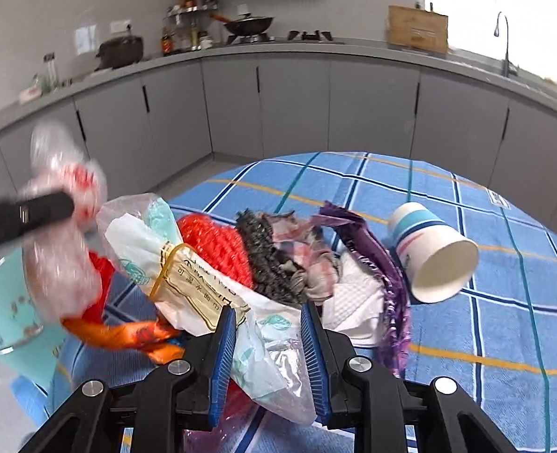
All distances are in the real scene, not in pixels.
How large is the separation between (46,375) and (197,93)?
1712mm

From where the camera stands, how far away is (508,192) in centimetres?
105.7

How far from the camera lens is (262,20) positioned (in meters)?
1.445

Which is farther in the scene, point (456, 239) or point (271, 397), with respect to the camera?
point (456, 239)

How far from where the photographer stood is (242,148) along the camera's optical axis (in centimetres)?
177.3

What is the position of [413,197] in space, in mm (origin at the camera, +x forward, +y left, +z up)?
(371, -187, 42)

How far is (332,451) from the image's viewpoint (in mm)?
137

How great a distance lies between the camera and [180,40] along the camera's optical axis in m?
1.835

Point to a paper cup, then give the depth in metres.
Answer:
[432, 251], 0.206 metres

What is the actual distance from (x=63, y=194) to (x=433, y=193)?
1.387 feet

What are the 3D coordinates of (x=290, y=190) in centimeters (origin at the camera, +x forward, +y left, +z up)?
(38.3, -1.6, 4.8)

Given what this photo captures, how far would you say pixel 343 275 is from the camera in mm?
237

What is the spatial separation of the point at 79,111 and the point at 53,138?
1.195 meters

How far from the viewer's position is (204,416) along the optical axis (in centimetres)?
5.9

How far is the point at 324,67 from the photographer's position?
48.52 inches

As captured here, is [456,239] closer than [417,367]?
No

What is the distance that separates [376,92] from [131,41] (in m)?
1.336

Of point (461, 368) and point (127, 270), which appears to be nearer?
point (127, 270)
